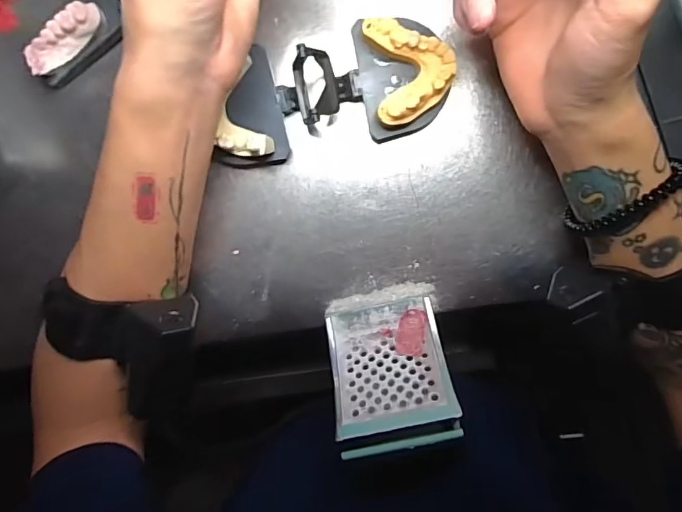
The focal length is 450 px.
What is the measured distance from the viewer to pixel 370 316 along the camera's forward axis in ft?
1.035

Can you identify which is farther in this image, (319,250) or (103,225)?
(319,250)

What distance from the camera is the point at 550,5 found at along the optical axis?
0.217 meters

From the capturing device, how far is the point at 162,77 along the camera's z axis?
216 millimetres

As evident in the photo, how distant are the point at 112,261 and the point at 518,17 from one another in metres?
0.249

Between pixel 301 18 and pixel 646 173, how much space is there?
228mm

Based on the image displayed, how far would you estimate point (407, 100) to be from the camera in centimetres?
27.0

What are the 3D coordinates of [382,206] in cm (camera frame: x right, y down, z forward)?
(2.9, -3.4, 31.1)

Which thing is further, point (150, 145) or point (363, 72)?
point (363, 72)

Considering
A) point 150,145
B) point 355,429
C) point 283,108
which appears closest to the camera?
point 150,145

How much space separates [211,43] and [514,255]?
0.748 ft

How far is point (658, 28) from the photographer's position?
10.67 inches

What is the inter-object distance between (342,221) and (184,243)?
103 mm

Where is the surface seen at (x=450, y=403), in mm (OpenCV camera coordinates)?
(66, 89, 270)

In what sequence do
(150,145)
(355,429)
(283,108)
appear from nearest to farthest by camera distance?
(150,145) < (355,429) < (283,108)

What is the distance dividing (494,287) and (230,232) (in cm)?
19.0

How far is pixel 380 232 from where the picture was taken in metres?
0.314

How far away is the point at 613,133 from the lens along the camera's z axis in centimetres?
21.6

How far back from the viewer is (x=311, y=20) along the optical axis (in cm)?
29.9

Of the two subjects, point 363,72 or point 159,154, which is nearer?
point 159,154

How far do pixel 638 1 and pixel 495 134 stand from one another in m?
0.137

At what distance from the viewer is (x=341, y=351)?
0.312m

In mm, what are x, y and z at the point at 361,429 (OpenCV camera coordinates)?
(12, 102, 267)
